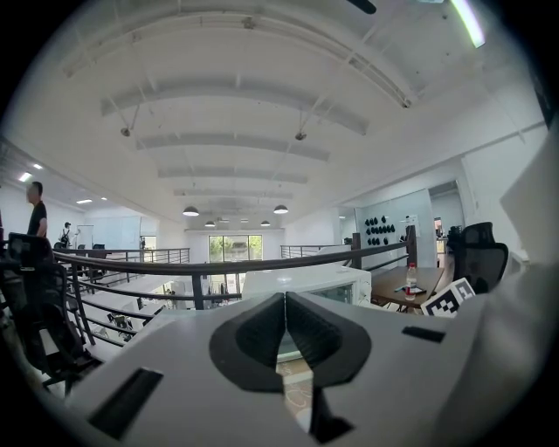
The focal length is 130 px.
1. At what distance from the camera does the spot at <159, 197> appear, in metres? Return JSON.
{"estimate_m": 3.849}
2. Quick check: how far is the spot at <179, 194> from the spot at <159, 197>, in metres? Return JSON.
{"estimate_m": 0.800}
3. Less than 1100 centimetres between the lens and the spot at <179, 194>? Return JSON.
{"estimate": true}
